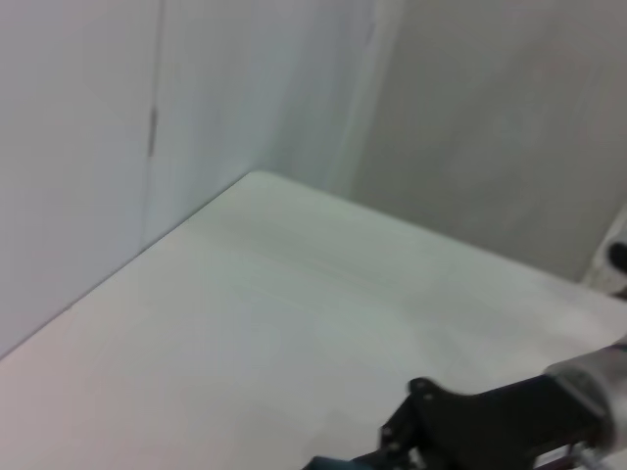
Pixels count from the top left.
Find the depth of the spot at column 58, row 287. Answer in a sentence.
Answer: Looking through the camera, the spot at column 58, row 287 is about 0.457 m away.
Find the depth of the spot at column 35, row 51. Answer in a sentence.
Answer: Looking through the camera, the spot at column 35, row 51 is about 0.338 m away.
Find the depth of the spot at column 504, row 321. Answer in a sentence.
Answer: Looking through the camera, the spot at column 504, row 321 is about 0.633 m away.
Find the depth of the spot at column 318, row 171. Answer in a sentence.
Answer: Looking through the camera, the spot at column 318, row 171 is about 1.156 m away.
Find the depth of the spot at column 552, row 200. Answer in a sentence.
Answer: Looking through the camera, the spot at column 552, row 200 is about 1.488 m away.
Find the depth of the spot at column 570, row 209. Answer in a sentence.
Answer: Looking through the camera, the spot at column 570, row 209 is about 1.492 m away.
